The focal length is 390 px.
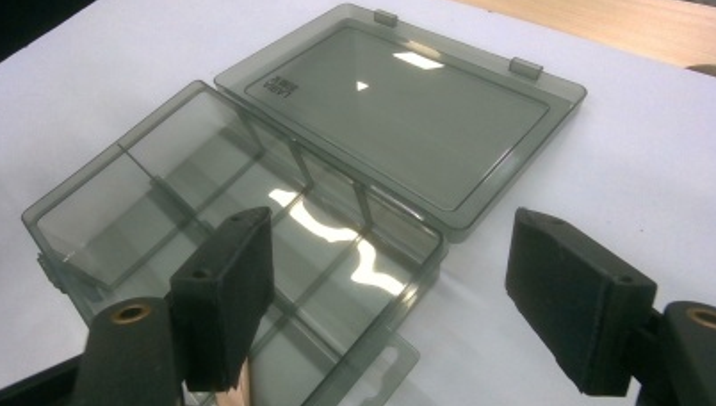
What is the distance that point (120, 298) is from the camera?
0.22 metres

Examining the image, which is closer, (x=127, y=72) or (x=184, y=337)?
(x=184, y=337)

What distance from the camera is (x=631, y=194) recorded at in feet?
0.66

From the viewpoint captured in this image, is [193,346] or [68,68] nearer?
[193,346]

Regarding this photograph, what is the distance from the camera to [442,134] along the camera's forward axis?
0.24 metres

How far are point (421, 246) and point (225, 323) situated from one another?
0.15 meters

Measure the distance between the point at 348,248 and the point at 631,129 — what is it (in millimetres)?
174

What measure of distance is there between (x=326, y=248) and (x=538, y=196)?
119 millimetres

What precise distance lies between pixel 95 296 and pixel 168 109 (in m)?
0.12

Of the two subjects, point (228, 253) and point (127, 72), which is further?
point (127, 72)

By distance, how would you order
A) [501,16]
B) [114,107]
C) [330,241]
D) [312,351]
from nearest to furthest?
[312,351] → [330,241] → [501,16] → [114,107]

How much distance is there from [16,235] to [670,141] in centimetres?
41.5

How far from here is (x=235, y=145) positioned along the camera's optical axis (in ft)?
0.88

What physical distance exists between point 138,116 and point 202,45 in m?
0.09

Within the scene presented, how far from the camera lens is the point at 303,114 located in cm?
27.4

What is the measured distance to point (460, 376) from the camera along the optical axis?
0.17 m

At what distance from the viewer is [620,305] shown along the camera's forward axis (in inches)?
2.59

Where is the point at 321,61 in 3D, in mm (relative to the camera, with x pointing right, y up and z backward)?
(-28, 110, -301)

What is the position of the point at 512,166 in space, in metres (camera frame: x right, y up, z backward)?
(0.088, 0.021, -0.222)

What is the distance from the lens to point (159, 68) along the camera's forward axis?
0.34 metres

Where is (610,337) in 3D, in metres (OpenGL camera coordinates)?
(0.044, -0.024, -0.068)

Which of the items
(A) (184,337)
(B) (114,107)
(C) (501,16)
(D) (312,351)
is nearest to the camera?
(A) (184,337)

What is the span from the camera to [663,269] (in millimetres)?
178
